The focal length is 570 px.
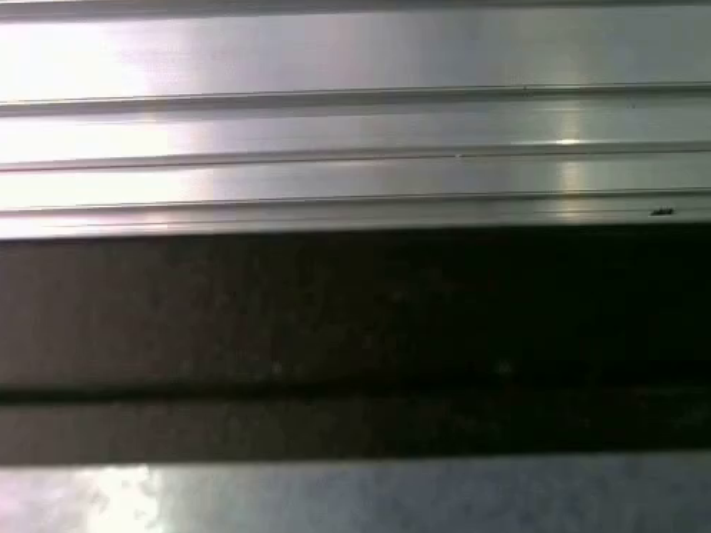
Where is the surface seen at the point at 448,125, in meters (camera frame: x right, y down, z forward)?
(0.035, -0.053, 0.214)

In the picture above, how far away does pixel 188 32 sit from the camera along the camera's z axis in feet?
0.708

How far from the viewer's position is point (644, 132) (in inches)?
8.32

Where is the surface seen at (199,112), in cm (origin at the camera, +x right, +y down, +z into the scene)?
(-5.9, -5.8, 21.7)

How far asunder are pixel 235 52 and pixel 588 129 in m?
0.136

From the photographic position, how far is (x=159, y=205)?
21.8 centimetres

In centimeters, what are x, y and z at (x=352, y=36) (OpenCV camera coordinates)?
(-0.1, -8.7, 21.4)

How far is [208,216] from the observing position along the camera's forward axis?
0.715 ft

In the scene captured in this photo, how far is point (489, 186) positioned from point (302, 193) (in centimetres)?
7.1

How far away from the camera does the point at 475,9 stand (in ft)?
0.698

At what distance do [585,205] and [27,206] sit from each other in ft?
0.703

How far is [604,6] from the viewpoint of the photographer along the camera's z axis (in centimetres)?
21.2

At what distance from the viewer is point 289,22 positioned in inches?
8.46

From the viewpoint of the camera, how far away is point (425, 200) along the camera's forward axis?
0.714ft

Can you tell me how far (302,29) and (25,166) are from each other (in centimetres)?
11.9

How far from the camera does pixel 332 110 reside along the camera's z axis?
21.6 cm

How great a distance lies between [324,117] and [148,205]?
75 millimetres

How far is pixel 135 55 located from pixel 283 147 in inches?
2.61
